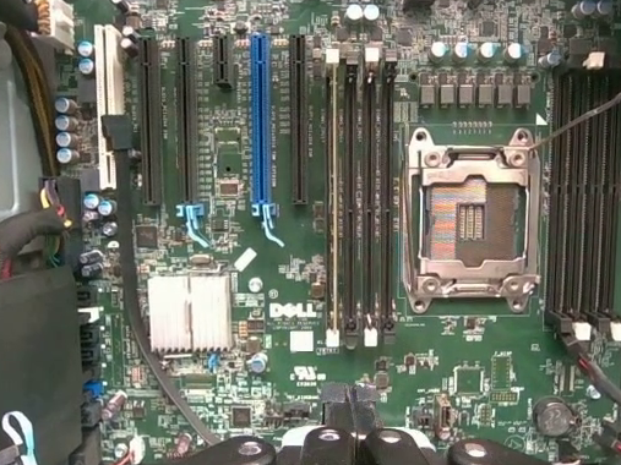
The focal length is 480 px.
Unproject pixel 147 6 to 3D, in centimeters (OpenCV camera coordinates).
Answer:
(-9.0, -12.5, 26.7)

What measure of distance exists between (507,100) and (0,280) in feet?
0.85

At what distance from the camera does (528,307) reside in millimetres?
274

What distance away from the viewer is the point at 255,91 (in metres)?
0.26

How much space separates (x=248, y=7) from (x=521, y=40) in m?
0.15

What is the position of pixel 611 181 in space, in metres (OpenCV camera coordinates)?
(0.166, -0.028, 0.262)

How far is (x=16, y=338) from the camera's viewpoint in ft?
0.67

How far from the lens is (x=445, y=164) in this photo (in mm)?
266

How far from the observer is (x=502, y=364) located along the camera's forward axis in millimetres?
277

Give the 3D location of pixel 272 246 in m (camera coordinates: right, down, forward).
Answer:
(-0.021, 0.008, 0.275)

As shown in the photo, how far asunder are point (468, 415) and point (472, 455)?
20.1cm

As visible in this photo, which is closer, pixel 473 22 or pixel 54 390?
pixel 54 390

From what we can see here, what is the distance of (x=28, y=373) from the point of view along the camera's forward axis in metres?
0.21

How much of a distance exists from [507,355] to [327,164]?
151mm

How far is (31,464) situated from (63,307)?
0.08 metres

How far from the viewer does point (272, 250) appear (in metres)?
0.28

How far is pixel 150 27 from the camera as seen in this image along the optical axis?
10.51 inches

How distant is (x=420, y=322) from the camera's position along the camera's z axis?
27.6 centimetres

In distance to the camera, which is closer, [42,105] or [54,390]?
[54,390]

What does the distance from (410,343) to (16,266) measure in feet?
0.68
